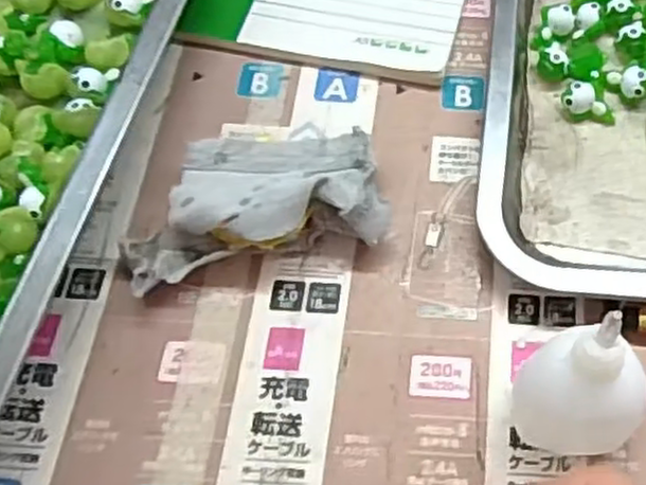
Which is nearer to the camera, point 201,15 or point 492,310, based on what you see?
point 492,310

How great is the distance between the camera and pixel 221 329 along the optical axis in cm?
31.9

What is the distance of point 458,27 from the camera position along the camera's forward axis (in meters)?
0.362

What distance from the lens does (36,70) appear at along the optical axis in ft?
1.206

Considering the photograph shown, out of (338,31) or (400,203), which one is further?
(338,31)

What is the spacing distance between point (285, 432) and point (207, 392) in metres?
0.035

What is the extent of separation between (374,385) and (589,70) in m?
0.175

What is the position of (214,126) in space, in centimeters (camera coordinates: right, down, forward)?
(-4.8, -5.4, 36.3)

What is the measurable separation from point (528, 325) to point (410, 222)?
67mm

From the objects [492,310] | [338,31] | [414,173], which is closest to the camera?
[492,310]

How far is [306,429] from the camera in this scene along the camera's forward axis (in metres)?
0.297

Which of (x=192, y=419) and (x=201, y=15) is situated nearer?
(x=192, y=419)

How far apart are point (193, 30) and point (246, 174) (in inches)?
3.95

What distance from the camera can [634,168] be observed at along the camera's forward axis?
0.321 meters

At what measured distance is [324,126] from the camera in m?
0.355

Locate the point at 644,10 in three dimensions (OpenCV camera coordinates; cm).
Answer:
(15.7, -11.5, 34.8)

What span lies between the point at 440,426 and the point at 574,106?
152 millimetres

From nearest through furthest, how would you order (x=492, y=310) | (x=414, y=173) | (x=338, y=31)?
(x=492, y=310) → (x=414, y=173) → (x=338, y=31)

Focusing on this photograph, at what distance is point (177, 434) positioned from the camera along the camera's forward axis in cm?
30.5

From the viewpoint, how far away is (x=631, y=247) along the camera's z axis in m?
0.305

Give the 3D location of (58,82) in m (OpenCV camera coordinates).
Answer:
(-0.115, -0.073, 0.370)

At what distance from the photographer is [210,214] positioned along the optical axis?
308 millimetres

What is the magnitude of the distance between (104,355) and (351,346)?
9.5 cm
